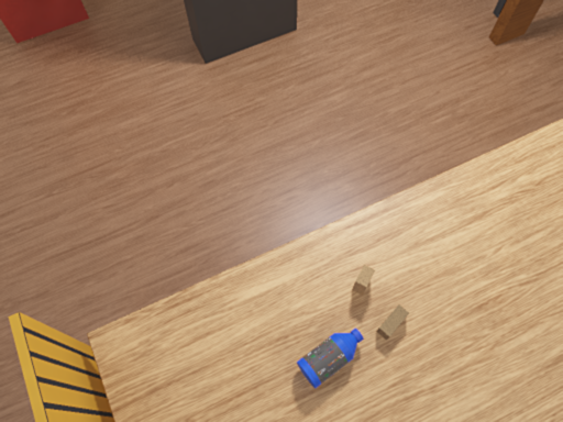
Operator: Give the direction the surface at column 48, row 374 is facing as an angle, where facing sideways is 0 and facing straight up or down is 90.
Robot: 0°.
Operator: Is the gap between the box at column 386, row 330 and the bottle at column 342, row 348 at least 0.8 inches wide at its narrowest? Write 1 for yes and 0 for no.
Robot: 1
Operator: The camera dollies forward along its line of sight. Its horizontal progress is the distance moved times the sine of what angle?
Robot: 24°.
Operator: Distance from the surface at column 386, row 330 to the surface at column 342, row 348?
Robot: 4.4 inches.
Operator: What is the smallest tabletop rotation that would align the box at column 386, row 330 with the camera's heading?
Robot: 44°.
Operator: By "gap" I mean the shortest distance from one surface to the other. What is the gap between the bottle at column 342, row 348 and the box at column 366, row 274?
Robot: 3.4 inches.
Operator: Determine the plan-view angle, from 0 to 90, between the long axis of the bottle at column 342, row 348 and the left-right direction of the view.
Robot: 36°.
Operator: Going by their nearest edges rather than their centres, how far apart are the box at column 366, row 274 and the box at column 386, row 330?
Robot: 2.9 inches.
